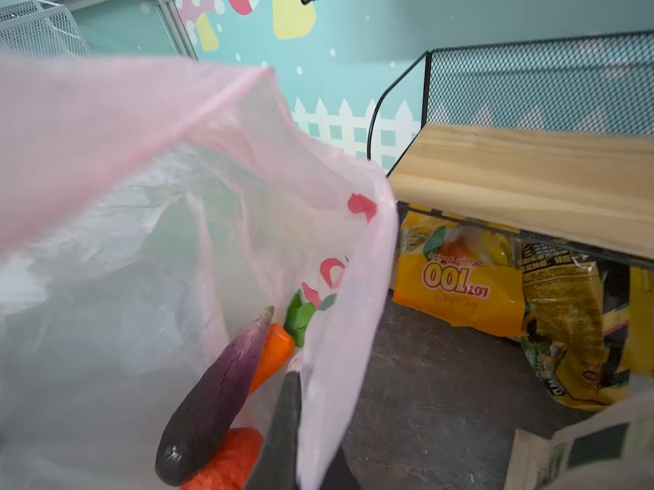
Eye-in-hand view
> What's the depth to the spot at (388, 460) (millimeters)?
294 mm.
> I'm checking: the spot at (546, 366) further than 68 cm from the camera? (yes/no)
No.
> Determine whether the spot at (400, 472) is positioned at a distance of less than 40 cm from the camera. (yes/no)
Yes.
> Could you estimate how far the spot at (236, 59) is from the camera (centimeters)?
61 cm.
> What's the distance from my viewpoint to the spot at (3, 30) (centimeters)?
39 cm.
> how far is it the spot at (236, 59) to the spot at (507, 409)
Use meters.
0.76 m.
